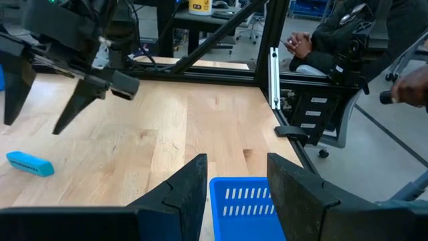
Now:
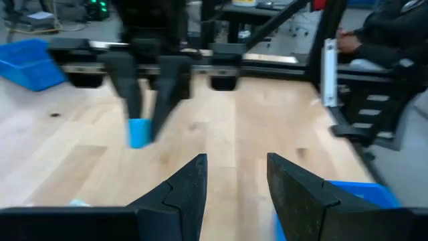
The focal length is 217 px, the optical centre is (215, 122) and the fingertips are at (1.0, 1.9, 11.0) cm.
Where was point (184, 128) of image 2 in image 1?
[135, 135]
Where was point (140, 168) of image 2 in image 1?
[82, 178]
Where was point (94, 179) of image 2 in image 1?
[29, 193]
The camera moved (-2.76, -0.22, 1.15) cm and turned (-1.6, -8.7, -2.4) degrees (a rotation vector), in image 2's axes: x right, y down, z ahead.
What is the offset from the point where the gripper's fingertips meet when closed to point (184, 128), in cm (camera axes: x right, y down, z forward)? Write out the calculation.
In image 1: (135, 135)
Lens distortion: small, but the point shifts too little to triangulate reliably
Depth by eye ≈ 35.3 cm
Right of the camera = (x - centre x) × depth / focal length = (184 - 215) × 35.3 / 217 = -5.0 cm
Down from the camera = (y - centre y) × depth / focal length = (128 - 122) × 35.3 / 217 = 1.0 cm
Offset = (right, down, depth) - fingertips = (-5.0, 1.0, 35.3) - (1.0, 1.9, 11.0) = (-6.0, -0.9, 24.3) cm
Would the fingertips close on that exact spot? no
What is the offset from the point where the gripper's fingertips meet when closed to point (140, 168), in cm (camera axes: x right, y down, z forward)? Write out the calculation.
In image 1: (82, 178)
Lens distortion: small
Without the rotation = (82, 178) rotated by (1.6, 8.7, 2.4) degrees = (123, 163)
Disparity in x = 123 - 140 = -17 px
Pixels from centre = 123 - 215 = -92 px
Depth = (focal length × move right - pixels from centre × move ahead) / disparity = (217 × (-2.76) - (-92) × 1.15) / (-17) = (-598.92 - (-105.8)) / (-17) = -493.12 / (-17) = 29.0 cm
Right of the camera = (x - centre x) × depth / focal length = (140 - 215) × 29.0 / 217 = -10.0 cm
Down from the camera = (y - centre y) × depth / focal length = (168 - 122) × 29.0 / 217 = 6.1 cm
Offset = (right, down, depth) - fingertips = (-10.0, 6.1, 29.0) - (1.0, 1.9, 11.0) = (-11.0, 4.2, 18.0) cm
Would the fingertips close on that exact spot? no
